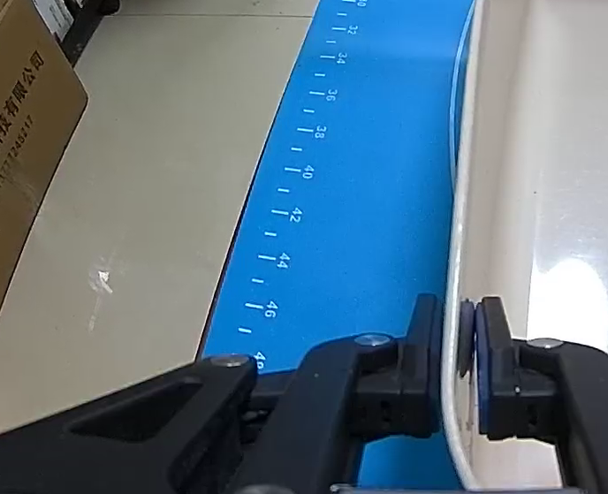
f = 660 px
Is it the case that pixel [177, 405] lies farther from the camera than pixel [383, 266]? no
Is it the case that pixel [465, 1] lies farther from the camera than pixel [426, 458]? yes
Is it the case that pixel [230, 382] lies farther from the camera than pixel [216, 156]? no
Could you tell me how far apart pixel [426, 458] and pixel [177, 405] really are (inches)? 5.5
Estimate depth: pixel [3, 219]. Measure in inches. 31.0
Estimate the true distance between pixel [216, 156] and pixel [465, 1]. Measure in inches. 23.3
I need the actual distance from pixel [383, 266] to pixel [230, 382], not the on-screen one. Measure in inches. 6.2
